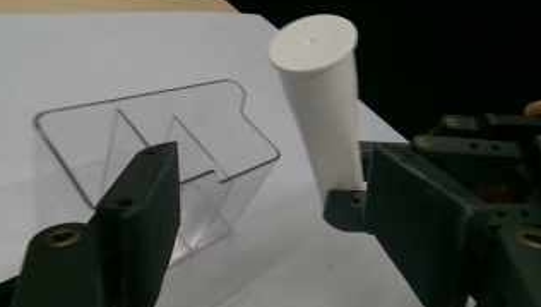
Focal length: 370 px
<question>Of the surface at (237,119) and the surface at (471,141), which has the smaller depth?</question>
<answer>The surface at (471,141)</answer>
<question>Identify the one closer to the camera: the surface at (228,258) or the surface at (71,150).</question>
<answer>The surface at (71,150)</answer>
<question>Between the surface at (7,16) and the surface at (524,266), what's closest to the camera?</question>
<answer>The surface at (524,266)</answer>
